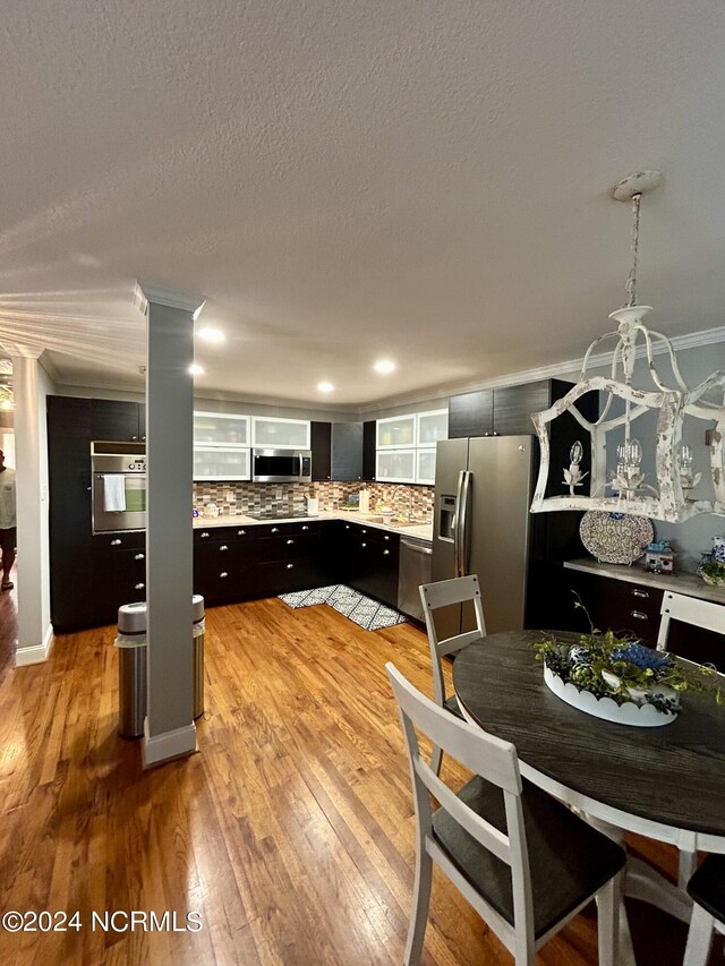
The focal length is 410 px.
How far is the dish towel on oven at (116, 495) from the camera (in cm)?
386.9
